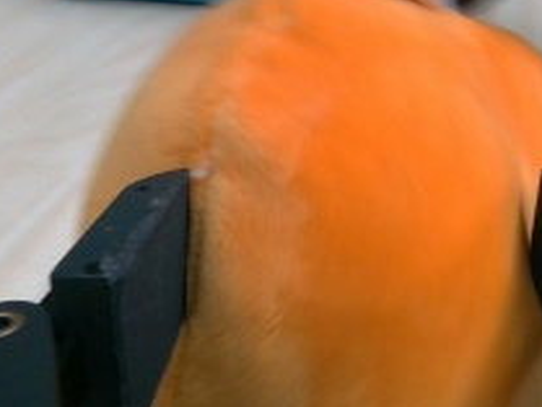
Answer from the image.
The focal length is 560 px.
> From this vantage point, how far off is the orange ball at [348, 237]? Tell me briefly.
I'd estimate 0.081m.
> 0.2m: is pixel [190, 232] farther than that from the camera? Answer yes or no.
No.
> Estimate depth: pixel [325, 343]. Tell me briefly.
Estimated at 0.080m.
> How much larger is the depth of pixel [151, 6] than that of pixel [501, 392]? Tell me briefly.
Approximately 0.204m.
